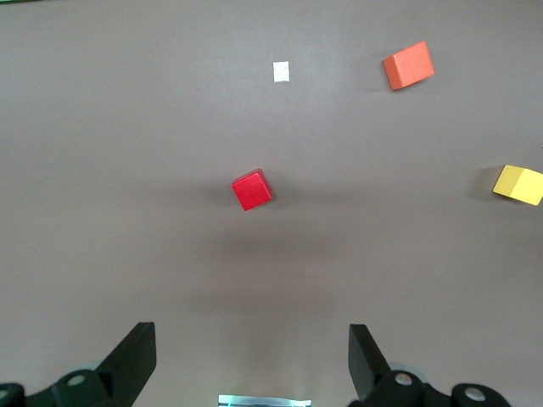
Q: Depth to the spot at pixel [80, 298], please.
A: about 63.2 centimeters
Q: What distance is the red cube at [253, 191] from the camera at?
A: about 52.7 centimeters
Q: Roughly how far is the red cube at [253, 191] from the spot at pixel [41, 101] in the actual scene?
A: about 38.2 centimeters
Q: How far does the spot at pixel [70, 81] sit from the spot at pixel [42, 80]?
A: about 4.5 centimeters
Q: Estimate the true distance between the spot at pixel [284, 354] and the spot at pixel [454, 198].
A: about 43.8 centimeters
Q: How much distance lies between the spot at pixel [80, 298] and the spot at pixel [262, 143], point to point?
A: about 46.3 centimeters
Q: Can you tell how far the spot at pixel [262, 143] is from the camera?
A: about 55.3 centimeters
